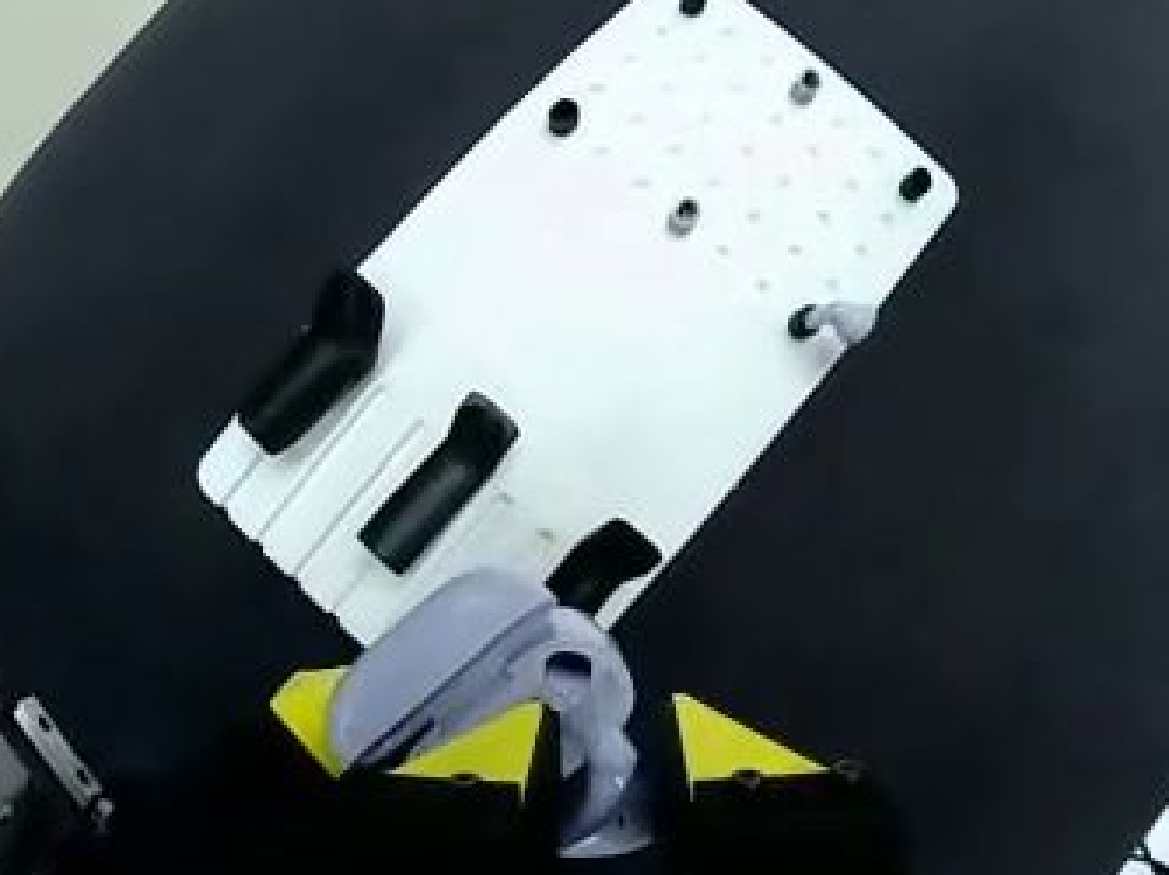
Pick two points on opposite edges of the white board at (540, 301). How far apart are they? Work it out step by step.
Physical size ≈ 15.9 cm
Opposite edges: (427, 195), (732, 483)
Size in the image = √((732 − 427)² + (483 − 195)²) = 419 px
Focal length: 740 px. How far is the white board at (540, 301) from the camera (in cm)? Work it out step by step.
Distance = focal length × physical size ÷ size in the image = 740 × 15.9 ÷ 419 = 28.1 cm
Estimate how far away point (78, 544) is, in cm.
24.7
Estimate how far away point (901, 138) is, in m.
0.283
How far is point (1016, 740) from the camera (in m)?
0.277
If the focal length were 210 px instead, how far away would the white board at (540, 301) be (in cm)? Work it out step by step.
Distance = focal length × physical size ÷ size in the image = 210 × 15.9 ÷ 419 = 8.0 cm
